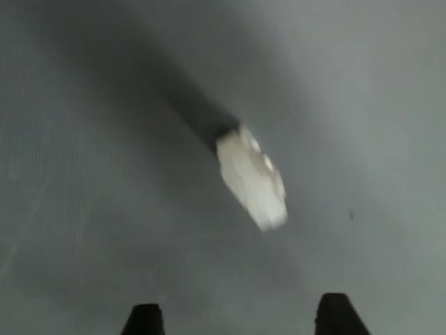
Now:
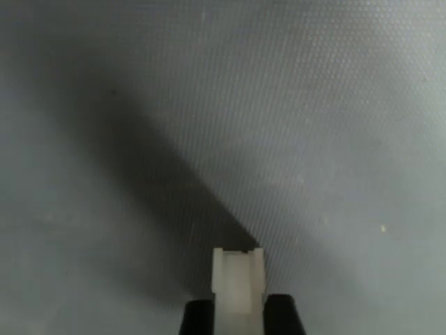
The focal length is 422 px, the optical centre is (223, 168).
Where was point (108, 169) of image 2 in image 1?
[141, 73]
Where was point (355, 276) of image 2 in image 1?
[313, 159]
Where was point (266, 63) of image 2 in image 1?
out of view
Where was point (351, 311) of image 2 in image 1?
[312, 190]
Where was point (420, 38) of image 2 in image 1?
out of view
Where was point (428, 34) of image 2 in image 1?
out of view
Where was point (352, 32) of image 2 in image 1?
out of view
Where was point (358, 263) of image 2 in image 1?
[315, 148]
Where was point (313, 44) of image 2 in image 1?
out of view
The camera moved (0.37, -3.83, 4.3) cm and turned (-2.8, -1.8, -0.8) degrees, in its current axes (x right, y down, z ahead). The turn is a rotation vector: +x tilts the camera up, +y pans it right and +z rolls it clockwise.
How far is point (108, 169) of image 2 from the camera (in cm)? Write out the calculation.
Match in image 1: (141, 73)
Lens distortion: small
Corrected for the turn = (141, 73) rotated by (2.8, 1.8, 0.8) degrees = (155, 51)
Shift in y = 51 - 169 = -118 px
Pixels from centre = 51 - 168 = -117 px
Depth = (focal length * move down - pixels from centre * move ahead) / shift = (422 * (-3.83) - (-117) * 4.3) / (-118) = (-1616.26 - (-503.1)) / (-118) = -1113.16 / (-118) = 9.4 cm
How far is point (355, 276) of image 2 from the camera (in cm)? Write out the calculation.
Match in image 1: (313, 159)
Lens distortion: small
Corrected for the turn = (313, 159) rotated by (2.8, 1.8, 0.8) degrees = (327, 140)
Shift in y = 140 - 276 = -136 px
Pixels from centre = 140 - 168 = -28 px
Depth = (focal length * move down - pixels from centre * move ahead) / shift = (422 * (-3.83) - (-28) * 4.3) / (-136) = (-1616.26 - (-120.4)) / (-136) = -1495.86 / (-136) = 11.0 cm
